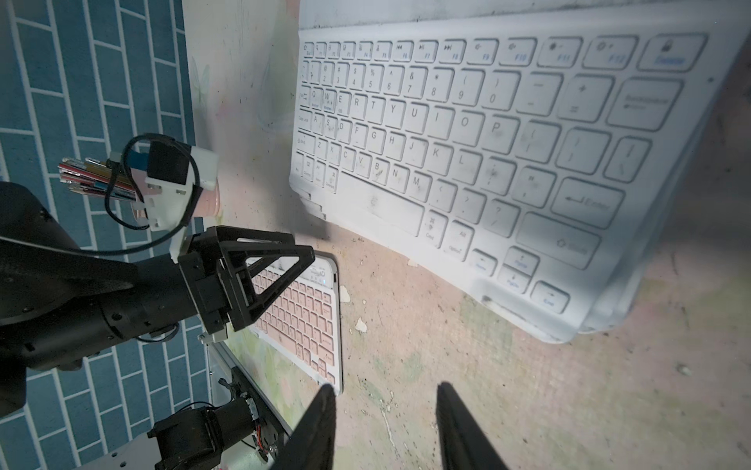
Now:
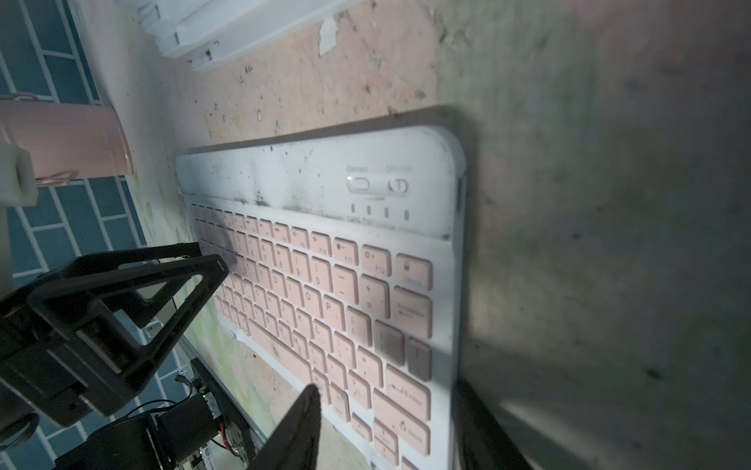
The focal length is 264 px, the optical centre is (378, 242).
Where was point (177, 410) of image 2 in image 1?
[225, 409]
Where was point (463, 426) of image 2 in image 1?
on the gripper
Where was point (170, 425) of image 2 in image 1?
[221, 419]
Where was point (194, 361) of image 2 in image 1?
[234, 369]
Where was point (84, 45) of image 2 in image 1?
[201, 118]
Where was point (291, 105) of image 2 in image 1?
[386, 272]
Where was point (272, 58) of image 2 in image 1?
[379, 246]
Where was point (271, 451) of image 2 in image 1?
on the gripper
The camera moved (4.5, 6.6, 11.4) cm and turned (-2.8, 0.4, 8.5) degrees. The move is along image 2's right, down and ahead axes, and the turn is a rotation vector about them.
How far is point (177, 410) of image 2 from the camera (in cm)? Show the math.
Match in image 1: (225, 409)
Lens distortion: small, but non-square pixels can throw off triangulation
Estimated depth ~ 34.2 cm
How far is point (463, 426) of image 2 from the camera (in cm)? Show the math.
Match in image 1: it moves with the camera, so can't triangulate
Estimated depth ~ 8.0 cm
